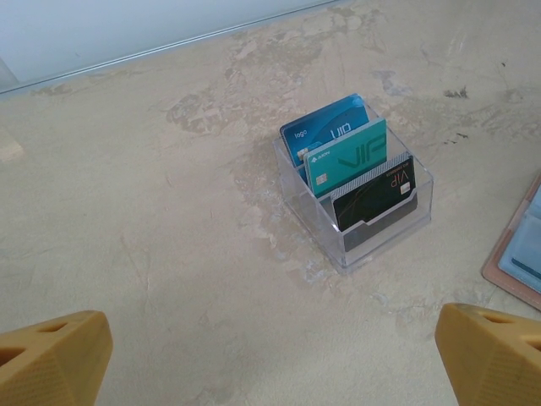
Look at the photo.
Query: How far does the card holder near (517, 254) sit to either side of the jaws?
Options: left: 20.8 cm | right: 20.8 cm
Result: right: 20.8 cm
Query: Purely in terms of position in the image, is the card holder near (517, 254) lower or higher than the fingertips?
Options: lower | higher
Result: higher
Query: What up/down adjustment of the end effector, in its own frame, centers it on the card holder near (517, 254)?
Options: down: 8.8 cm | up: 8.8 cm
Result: down: 8.8 cm
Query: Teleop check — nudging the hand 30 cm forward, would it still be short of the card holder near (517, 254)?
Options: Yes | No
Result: No
